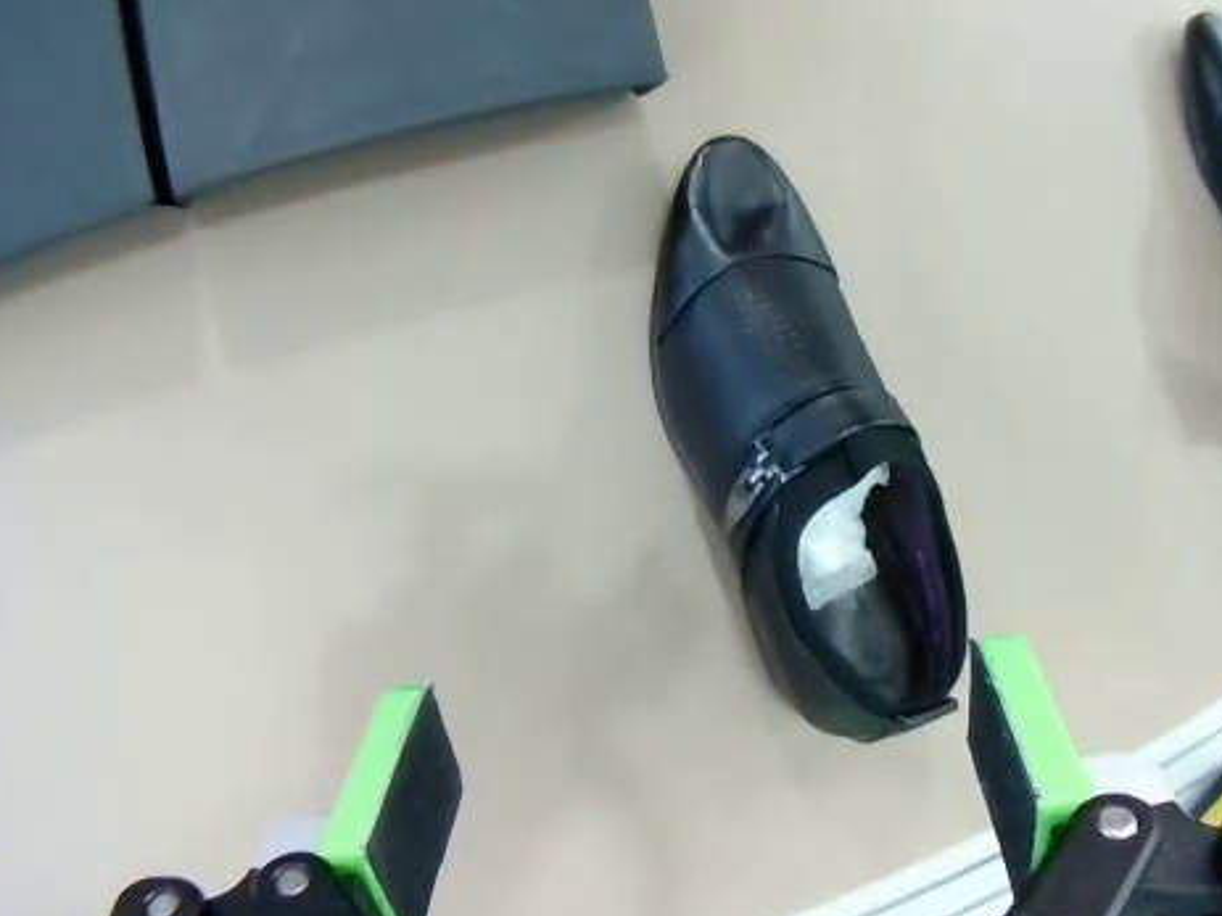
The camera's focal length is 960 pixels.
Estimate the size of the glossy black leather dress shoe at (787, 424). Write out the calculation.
Actual span ≈ 25.9 cm
Edge pixels: (682, 179), (916, 725)
Span in pixels = √((916 - 682)² + (725 - 179)²) = 594 px
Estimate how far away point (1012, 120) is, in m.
0.509
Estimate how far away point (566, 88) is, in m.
0.384
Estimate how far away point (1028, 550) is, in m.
0.481
